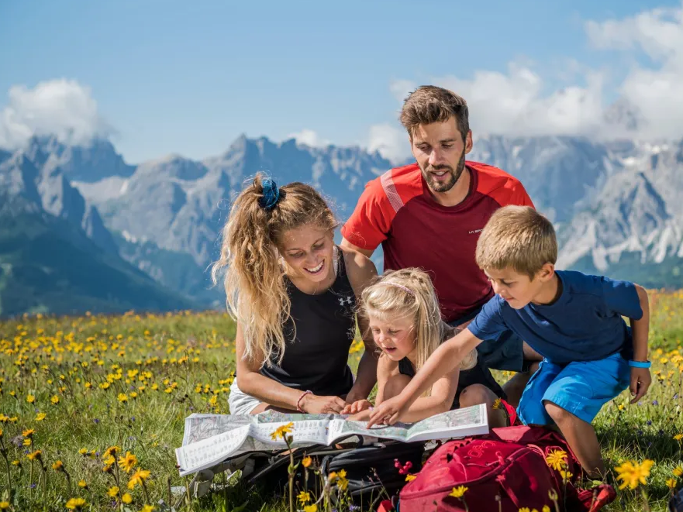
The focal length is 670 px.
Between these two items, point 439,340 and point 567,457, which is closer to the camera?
point 567,457

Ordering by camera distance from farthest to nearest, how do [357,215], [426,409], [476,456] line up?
1. [357,215]
2. [426,409]
3. [476,456]

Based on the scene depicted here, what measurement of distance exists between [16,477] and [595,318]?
361cm

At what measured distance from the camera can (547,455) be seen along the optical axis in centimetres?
367

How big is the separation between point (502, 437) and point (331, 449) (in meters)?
1.03

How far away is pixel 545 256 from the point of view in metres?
3.74

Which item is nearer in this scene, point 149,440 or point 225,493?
point 225,493

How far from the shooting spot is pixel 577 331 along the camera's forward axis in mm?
4101

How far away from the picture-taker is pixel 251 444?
3.86 meters

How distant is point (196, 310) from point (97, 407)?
39.1 ft

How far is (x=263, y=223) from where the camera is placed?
469 cm

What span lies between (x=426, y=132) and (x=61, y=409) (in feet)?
12.5

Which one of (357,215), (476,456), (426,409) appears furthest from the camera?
(357,215)

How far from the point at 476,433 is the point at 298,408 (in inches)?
54.1

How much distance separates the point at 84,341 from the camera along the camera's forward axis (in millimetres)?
10373

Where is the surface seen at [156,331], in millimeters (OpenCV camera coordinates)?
(-3159, 1289, 11702)

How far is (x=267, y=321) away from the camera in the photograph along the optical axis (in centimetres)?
481

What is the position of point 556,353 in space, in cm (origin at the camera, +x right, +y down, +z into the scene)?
(138, 63, 427)

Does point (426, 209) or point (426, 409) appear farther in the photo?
point (426, 209)

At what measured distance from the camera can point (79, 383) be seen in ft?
21.6

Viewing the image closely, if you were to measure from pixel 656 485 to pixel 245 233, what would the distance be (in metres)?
3.07

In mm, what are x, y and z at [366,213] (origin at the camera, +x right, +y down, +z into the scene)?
(202, -346, 5439)

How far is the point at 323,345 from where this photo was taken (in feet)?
16.4
